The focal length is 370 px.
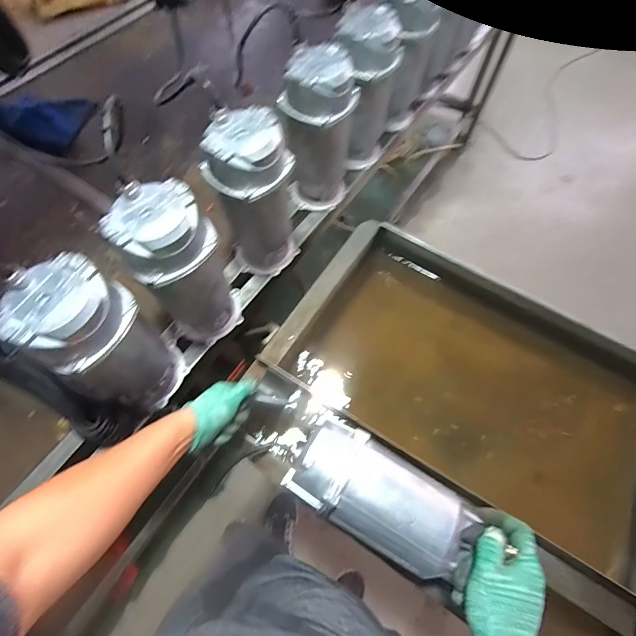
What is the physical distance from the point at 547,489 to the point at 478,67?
2.163 metres

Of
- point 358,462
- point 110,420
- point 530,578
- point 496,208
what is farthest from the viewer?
point 496,208

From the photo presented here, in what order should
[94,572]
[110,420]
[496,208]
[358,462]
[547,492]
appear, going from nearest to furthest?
1. [358,462]
2. [110,420]
3. [547,492]
4. [94,572]
5. [496,208]

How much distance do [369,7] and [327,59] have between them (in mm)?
178

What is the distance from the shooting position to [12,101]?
3.336ft

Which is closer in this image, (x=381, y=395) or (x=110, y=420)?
(x=110, y=420)

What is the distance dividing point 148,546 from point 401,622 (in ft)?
2.877

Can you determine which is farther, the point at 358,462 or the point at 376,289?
the point at 376,289

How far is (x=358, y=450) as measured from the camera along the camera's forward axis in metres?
0.520

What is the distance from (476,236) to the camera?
1.872 metres

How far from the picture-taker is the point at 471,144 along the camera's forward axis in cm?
230.2

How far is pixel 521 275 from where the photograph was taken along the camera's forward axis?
204.4 cm

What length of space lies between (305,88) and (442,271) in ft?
1.584

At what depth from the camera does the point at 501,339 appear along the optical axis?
84.8cm

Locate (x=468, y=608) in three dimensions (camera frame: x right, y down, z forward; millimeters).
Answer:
(160, 310, 391)

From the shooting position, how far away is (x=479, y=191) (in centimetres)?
207.3

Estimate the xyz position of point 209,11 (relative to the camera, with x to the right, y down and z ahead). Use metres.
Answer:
(-0.396, -1.123, 1.340)

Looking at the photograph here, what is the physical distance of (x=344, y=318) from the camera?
91.3 centimetres

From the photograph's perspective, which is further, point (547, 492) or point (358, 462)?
point (547, 492)

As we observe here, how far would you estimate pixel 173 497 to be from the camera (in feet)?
3.902

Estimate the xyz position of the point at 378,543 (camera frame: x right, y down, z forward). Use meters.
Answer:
(0.083, 0.307, 0.498)

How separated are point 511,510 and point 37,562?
0.817 meters

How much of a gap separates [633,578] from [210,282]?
85.9 cm
